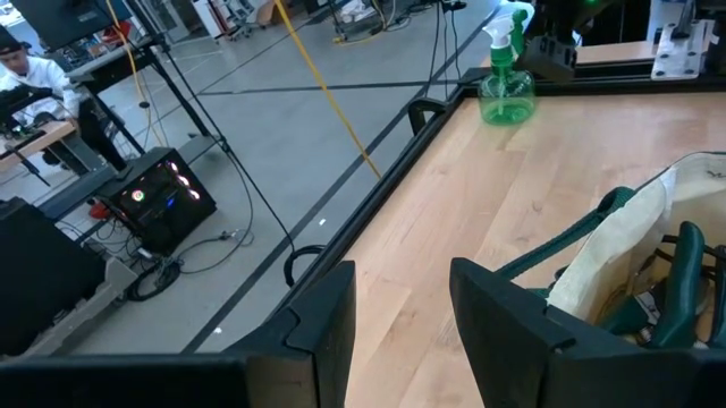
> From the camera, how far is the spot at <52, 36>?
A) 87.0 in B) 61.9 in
A
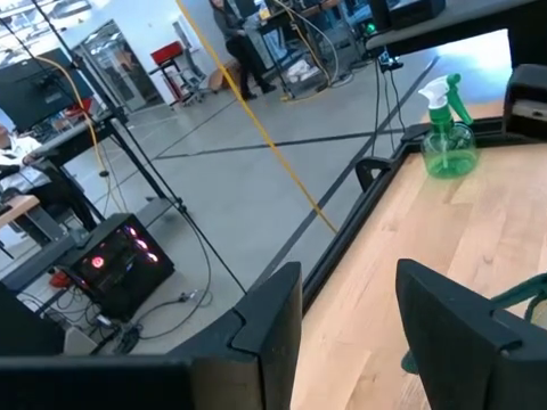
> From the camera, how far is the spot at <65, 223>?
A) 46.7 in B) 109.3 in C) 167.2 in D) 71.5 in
B
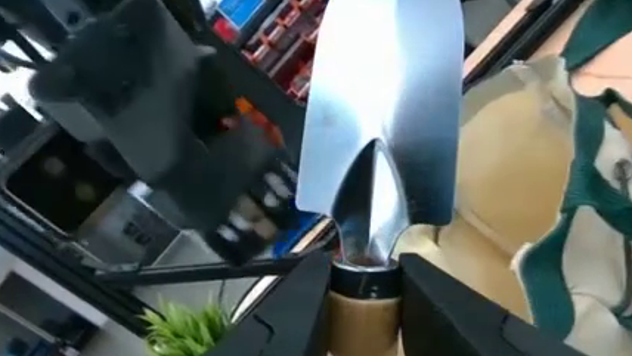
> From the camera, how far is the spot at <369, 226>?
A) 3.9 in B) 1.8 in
A
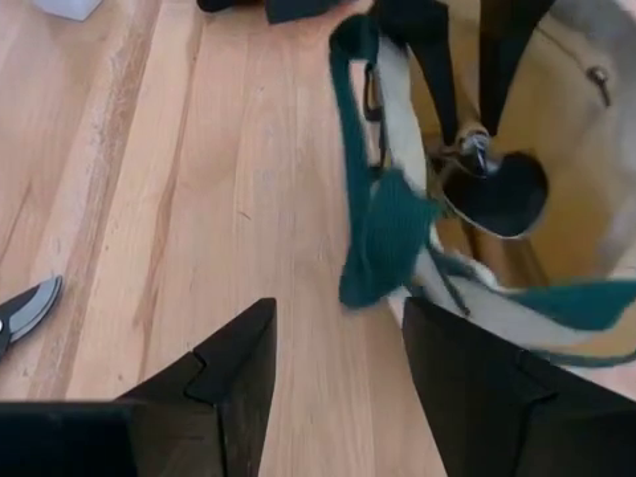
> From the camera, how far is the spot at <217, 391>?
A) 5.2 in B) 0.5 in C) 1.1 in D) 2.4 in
D
